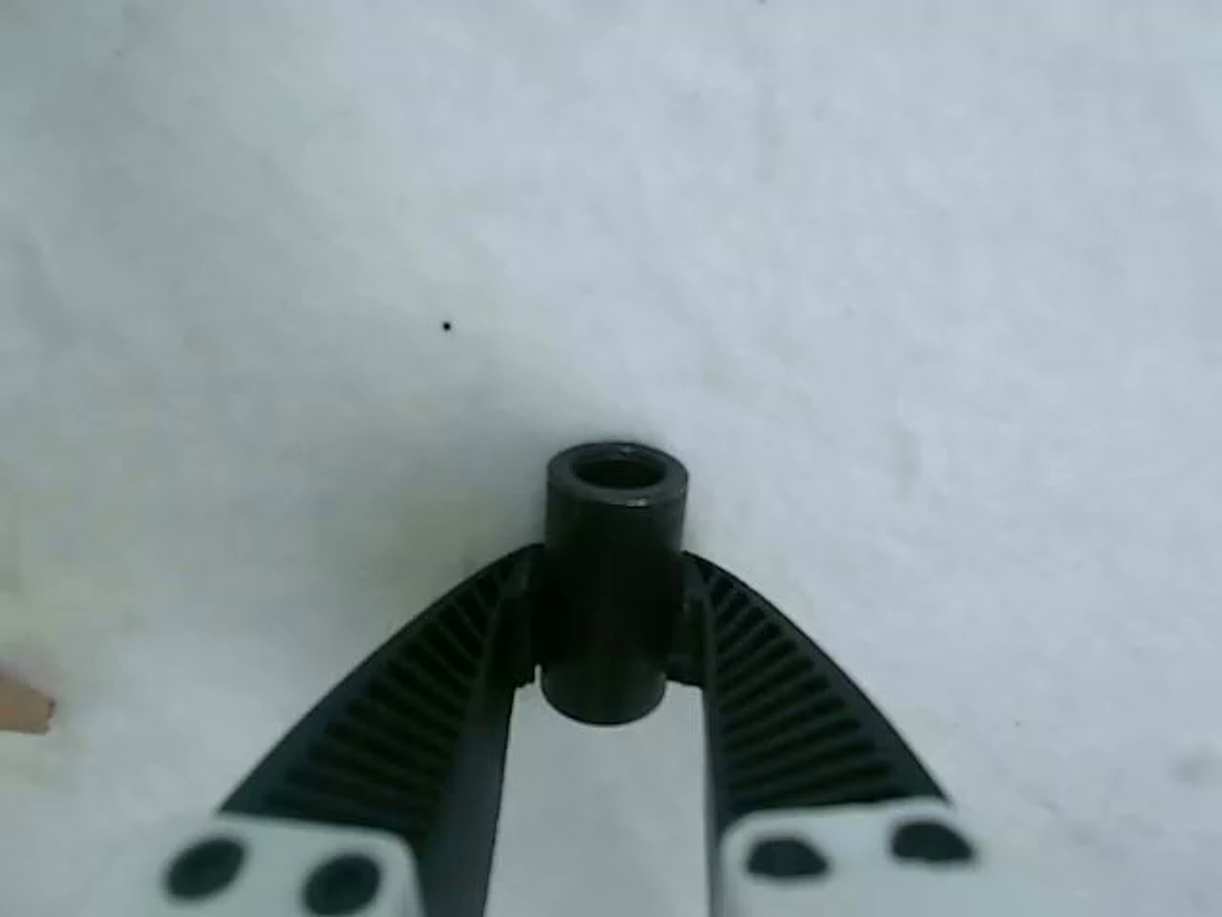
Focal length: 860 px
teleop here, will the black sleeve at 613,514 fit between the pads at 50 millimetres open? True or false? true
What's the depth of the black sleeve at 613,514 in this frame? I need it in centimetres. about 12.3 centimetres
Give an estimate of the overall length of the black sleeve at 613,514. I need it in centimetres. about 4.6 centimetres
